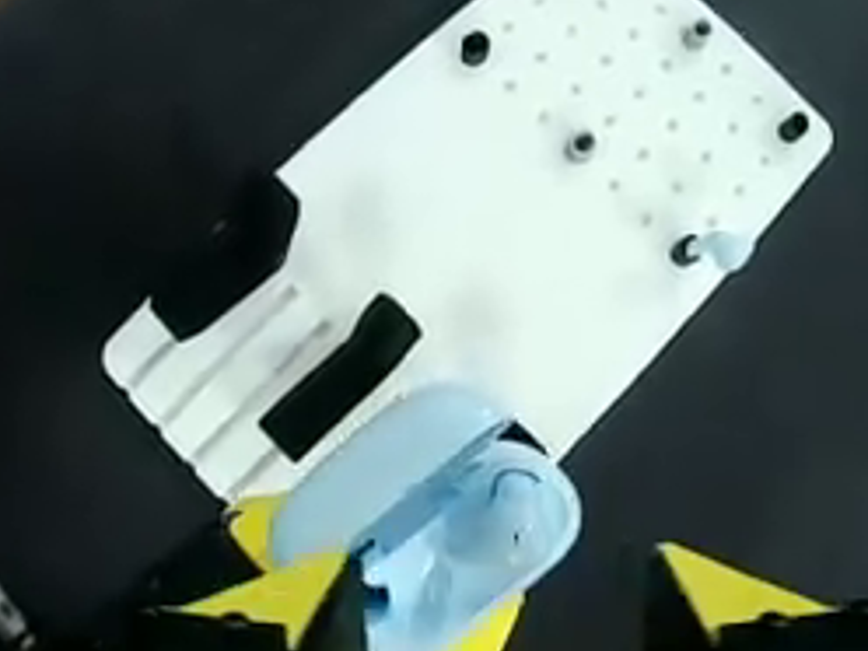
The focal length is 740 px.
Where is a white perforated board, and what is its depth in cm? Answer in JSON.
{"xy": [530, 264], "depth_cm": 28.9}
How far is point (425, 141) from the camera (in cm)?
29.1
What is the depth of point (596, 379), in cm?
28.7
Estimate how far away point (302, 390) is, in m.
0.25
